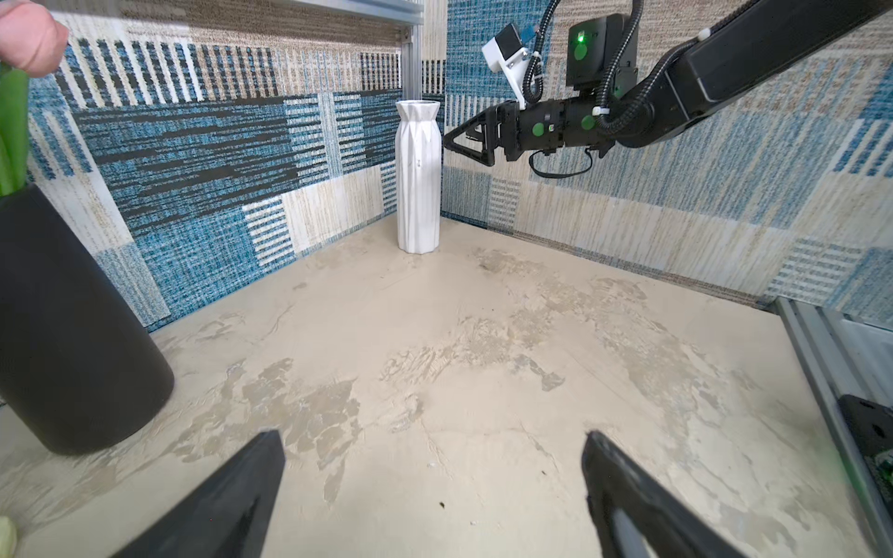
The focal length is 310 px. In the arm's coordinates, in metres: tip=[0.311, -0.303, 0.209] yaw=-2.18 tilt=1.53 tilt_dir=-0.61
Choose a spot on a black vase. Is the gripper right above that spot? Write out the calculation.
Black vase: at (85, 370)
Going straight down, the gripper lands: below the picture
Error right in the picture ≈ -0.284 m
Error up in the picture ≈ 0.133 m
Picture right, in the arm's axes = (cos(yaw), sin(yaw)) = (cos(-2.18), sin(-2.18)) = (-0.572, -0.820)
Picture up, in the arm's axes = (-sin(yaw), cos(yaw)) = (0.820, -0.572)
Move = error right × picture right + error up × picture up = -0.284 × (-0.572, -0.820) + 0.133 × (0.820, -0.572) = (0.272, 0.157) m
Goal = tip + move = (0.311, -0.303) + (0.272, 0.157) = (0.583, -0.146) m
Distance to move = √(0.272² + 0.157²) = 0.314 m
Lined up (within 0.02 m)? 0.314 ≥ 0.02, so no
